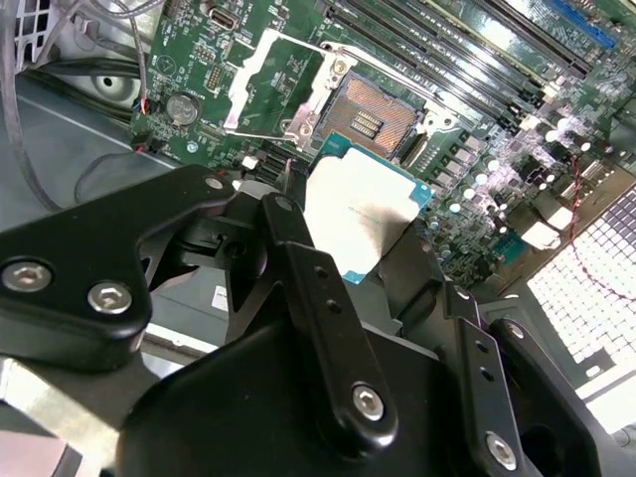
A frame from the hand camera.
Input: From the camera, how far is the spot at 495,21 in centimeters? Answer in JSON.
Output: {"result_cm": 22.9}
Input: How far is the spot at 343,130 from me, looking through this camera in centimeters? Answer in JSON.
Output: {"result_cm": 26.8}
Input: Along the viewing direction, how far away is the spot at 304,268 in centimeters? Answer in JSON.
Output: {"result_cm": 8.6}
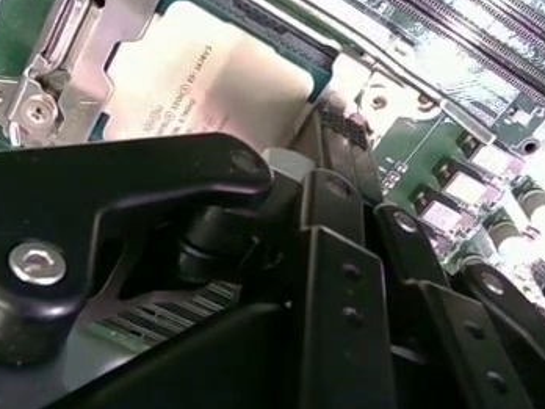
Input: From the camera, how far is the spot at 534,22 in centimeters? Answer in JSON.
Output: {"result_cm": 14.3}
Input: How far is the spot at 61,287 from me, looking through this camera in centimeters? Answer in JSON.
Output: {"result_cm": 7.2}
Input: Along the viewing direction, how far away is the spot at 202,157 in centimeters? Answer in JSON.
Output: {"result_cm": 10.7}
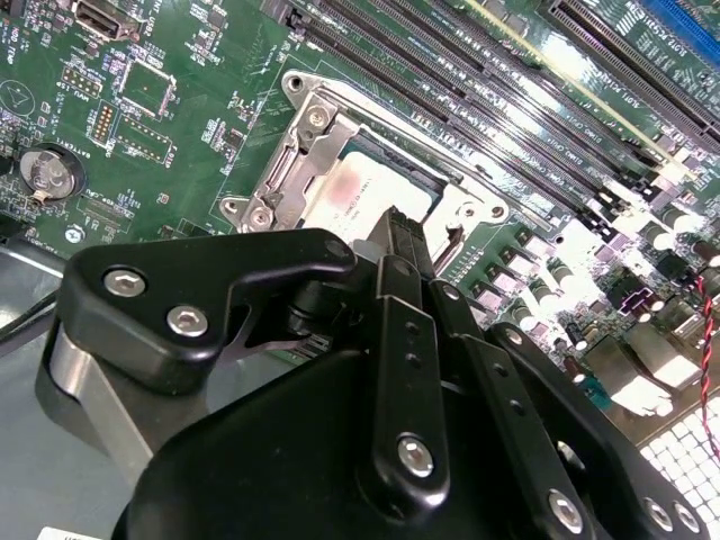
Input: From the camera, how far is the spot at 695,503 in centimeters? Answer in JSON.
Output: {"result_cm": 17.9}
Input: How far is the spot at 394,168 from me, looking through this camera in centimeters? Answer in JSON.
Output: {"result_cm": 17.1}
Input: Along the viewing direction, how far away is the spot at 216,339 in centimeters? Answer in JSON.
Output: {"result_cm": 7.3}
